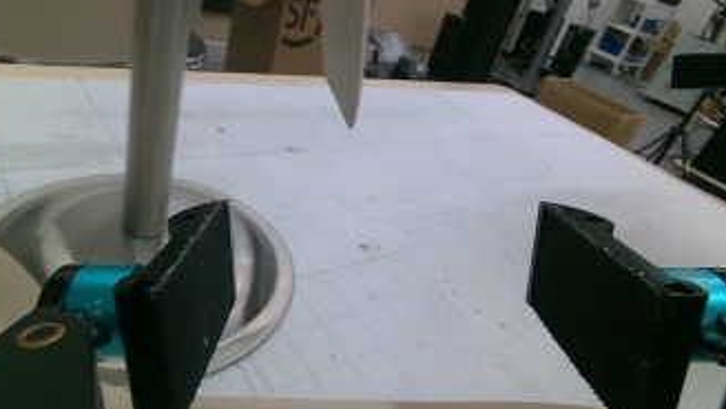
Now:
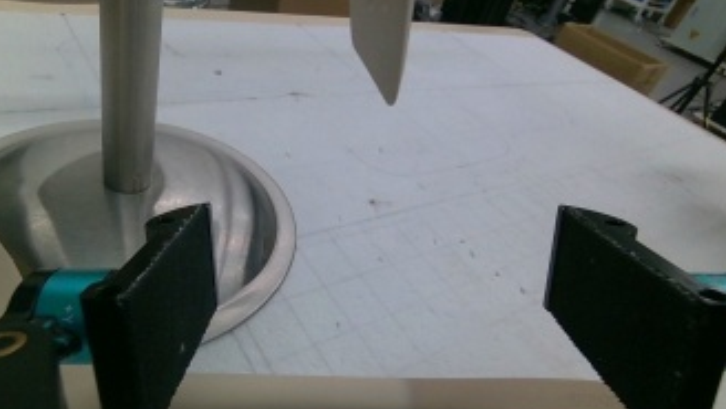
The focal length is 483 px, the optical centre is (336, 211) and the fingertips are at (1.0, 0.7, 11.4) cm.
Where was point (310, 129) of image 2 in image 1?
[306, 181]
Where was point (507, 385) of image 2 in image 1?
[487, 408]
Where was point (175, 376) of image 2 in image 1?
[200, 368]
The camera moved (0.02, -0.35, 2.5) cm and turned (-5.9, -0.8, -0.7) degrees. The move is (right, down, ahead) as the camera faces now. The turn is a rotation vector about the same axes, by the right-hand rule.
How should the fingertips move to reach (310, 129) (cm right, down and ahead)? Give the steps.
Match in image 1: (306, 181)
Lens distortion: small
With the camera's turn undone = (306, 181) rotated by (5.9, 0.8, 0.7) degrees = (313, 130)
Disparity in x = 313 - 310 = 3 px, too small to triangulate
Depth: about 30.8 cm
Right of the camera = (x - centre x) * depth / focal length = (310 - 336) * 30.8 / 483 = -1.7 cm
Down from the camera = (y - centre y) * depth / focal length = (129 - 211) * 30.8 / 483 = -5.2 cm
Offset = (right, down, depth) - fingertips = (-1.7, -5.2, 30.8) - (1.0, 0.7, 11.4) = (-2.7, -5.9, 19.4) cm
Between the fingers? no
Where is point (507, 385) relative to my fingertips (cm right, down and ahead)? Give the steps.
Match in image 1: (487, 408)
Lens distortion: small
With the camera's turn undone = (487, 408) rotated by (5.9, 0.8, 0.7) degrees = (487, 355)
Disparity in y = 355 - 385 = -30 px
Pixels from centre = 355 - 211 = 144 px
Depth = (focal length * move down - pixels from centre * move ahead) / disparity = (483 * (-0.35) - 144 * 2.5) / (-30) = (-169.05 - 360) / (-30) = -529.05 / (-30) = 17.6 cm
Right of the camera = (x - centre x) * depth / focal length = (507 - 336) * 17.6 / 483 = 6.2 cm
Down from the camera = (y - centre y) * depth / focal length = (385 - 211) * 17.6 / 483 = 6.3 cm
Offset = (right, down, depth) - fingertips = (6.2, 6.3, 17.6) - (1.0, 0.7, 11.4) = (5.2, 5.6, 6.2) cm
Between the fingers? no
